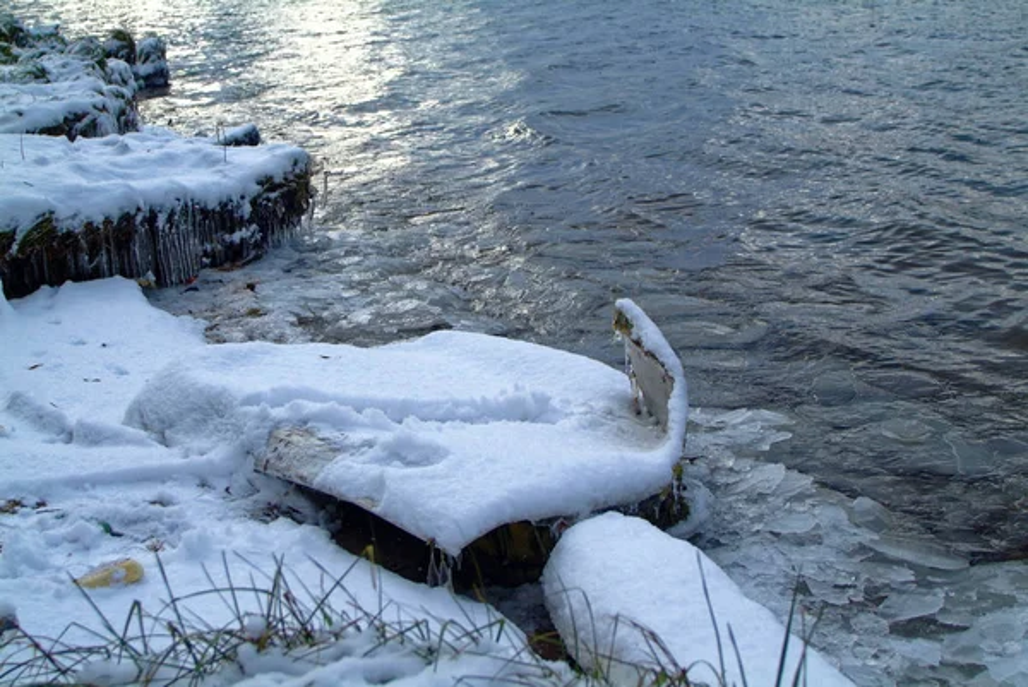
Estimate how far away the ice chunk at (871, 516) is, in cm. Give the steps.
Edges: (851, 504), (890, 525)
Real span: about 20.9 cm
Span in pixels = sqrt((890 - 851)^2 + (525 - 504)^2) = 44 px
Focal length: about 960 px
Depth = focal length * real span / span in pixels = 960 * 20.9 / 44 = 456.0 cm
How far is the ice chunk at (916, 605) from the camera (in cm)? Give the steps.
Edges: (879, 607), (944, 602)
Real span: about 26.1 cm
Span in pixels = sqrt((944 - 879)^2 + (607 - 602)^2) = 65 px
Depth = focal length * real span / span in pixels = 960 * 26.1 / 65 = 385.5 cm
